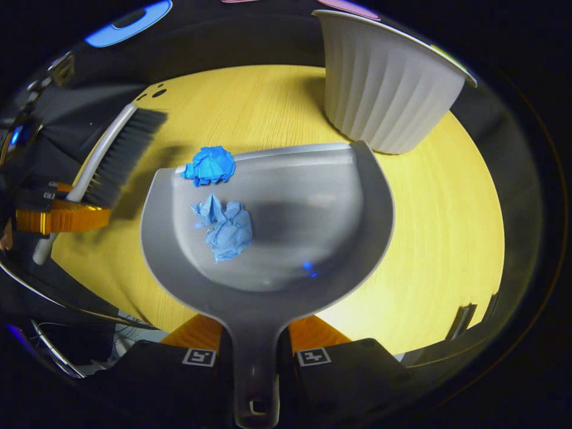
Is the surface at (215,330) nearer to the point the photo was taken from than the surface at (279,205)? yes
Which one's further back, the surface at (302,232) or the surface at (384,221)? the surface at (302,232)
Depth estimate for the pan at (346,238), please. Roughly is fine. roughly 14 cm
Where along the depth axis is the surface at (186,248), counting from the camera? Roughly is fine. roughly 14 cm
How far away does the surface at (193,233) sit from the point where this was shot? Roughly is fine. roughly 15 cm
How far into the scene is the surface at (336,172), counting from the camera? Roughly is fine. roughly 16 cm
